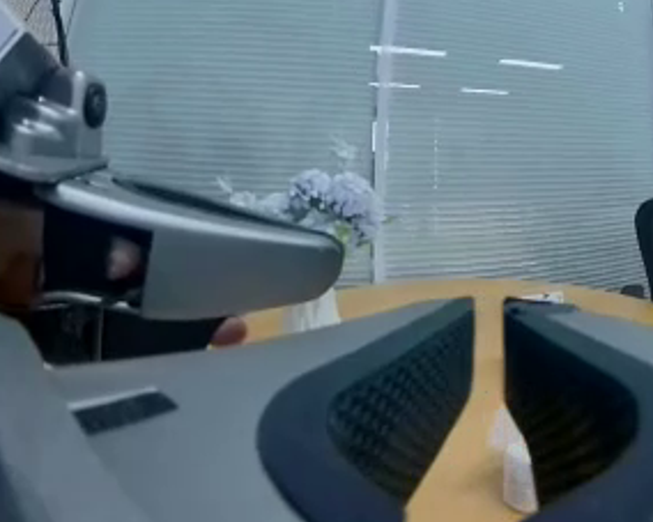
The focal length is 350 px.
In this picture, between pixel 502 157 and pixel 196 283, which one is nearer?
pixel 196 283

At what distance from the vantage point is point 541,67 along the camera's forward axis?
0.84 metres

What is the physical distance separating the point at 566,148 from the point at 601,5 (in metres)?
0.61

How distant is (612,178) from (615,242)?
24.3 cm

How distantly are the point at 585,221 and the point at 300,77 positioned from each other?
3.430 ft

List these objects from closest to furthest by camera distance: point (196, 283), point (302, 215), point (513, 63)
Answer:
point (196, 283) < point (302, 215) < point (513, 63)

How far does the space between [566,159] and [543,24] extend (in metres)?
0.50

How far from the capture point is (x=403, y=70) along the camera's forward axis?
90.7 centimetres

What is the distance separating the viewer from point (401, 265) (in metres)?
1.05

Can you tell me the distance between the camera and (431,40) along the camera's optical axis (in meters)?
0.87

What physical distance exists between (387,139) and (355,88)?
17.7 cm

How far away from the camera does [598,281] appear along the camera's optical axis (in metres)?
1.01

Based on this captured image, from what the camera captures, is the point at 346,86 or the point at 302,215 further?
the point at 346,86

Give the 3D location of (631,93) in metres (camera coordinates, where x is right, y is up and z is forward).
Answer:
(1.073, 0.548, 0.815)

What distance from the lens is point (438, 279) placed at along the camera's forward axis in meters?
1.04

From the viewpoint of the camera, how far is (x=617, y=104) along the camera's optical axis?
0.83 m

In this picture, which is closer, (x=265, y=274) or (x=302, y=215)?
(x=265, y=274)

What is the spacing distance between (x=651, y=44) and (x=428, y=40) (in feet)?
3.17

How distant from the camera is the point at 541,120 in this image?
0.89 metres

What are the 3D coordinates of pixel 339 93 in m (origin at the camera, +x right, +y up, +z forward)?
(0.011, 0.467, 0.946)

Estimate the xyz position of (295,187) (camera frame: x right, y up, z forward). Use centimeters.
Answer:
(-3.0, 6.6, 33.7)

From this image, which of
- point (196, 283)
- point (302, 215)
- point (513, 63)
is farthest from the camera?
point (513, 63)

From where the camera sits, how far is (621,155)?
0.88 m
